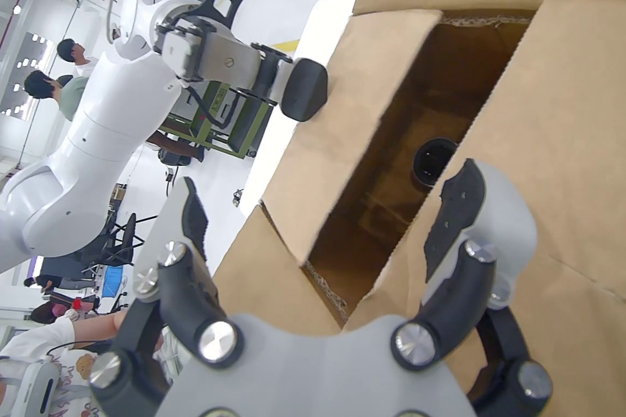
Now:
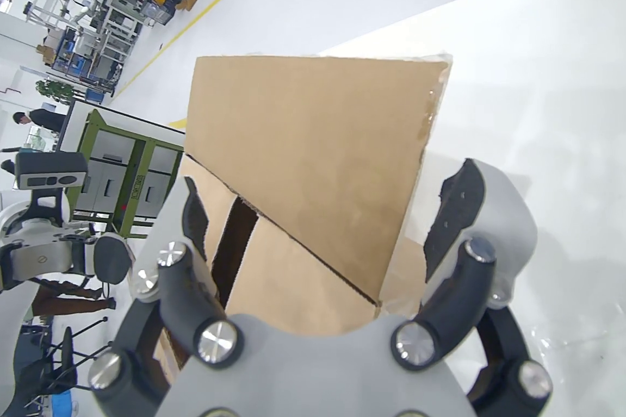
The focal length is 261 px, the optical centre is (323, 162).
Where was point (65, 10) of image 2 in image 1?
out of view
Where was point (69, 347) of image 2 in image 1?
[131, 230]
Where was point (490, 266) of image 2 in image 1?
on the gripper
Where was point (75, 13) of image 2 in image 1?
out of view
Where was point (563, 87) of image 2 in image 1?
out of view
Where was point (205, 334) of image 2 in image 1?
on the gripper
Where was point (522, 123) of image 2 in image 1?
out of view
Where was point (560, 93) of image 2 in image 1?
out of view
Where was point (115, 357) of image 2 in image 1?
on the gripper
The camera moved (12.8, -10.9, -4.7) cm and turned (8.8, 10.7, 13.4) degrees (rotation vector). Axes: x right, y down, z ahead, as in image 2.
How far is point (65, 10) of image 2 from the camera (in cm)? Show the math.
Same point in image 1: out of view, so can't triangulate
Depth by eye: about 414.1 cm
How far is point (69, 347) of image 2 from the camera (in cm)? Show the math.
Same point in image 1: (131, 230)
Lens distortion: too large to triangulate
Depth by eye: about 231.9 cm
